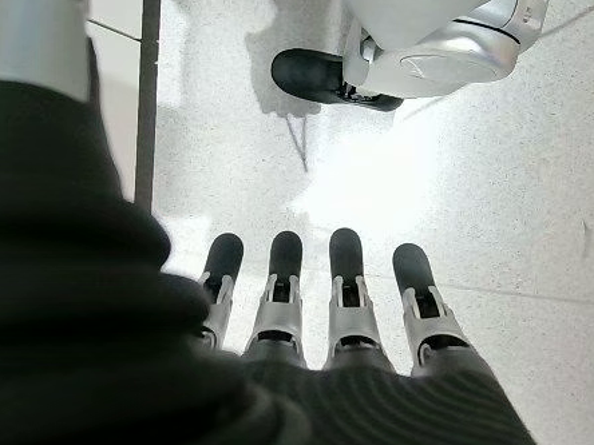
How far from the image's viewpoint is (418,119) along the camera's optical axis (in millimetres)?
560

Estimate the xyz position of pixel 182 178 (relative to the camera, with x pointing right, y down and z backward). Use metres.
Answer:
(-0.159, -0.064, -0.588)

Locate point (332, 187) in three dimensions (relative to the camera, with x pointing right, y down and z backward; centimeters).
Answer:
(5.0, -5.0, -58.8)

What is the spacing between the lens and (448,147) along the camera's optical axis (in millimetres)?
568

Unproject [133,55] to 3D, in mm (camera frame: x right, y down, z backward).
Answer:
(-188, -193, -468)

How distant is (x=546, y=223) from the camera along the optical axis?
0.590 meters

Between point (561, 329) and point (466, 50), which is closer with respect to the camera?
point (466, 50)

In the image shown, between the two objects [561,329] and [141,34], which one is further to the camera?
[561,329]

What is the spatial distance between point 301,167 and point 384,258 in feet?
0.573

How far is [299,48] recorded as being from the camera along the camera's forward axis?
544 millimetres

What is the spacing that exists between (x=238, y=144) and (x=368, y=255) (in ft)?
0.791

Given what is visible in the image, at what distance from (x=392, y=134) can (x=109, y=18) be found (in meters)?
0.368

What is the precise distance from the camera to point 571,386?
0.646 metres

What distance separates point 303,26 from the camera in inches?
21.14

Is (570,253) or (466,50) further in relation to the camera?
(570,253)

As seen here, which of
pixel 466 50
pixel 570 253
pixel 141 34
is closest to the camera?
pixel 466 50

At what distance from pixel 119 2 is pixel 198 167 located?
0.228m

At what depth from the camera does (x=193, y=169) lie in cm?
58.5

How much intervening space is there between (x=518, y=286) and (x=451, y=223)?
5.03 inches

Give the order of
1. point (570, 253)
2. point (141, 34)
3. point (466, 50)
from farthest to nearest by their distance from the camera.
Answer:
point (570, 253)
point (141, 34)
point (466, 50)

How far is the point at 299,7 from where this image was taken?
53.2 cm

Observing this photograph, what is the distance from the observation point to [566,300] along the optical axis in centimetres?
61.6

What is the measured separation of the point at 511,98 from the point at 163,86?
0.468 m
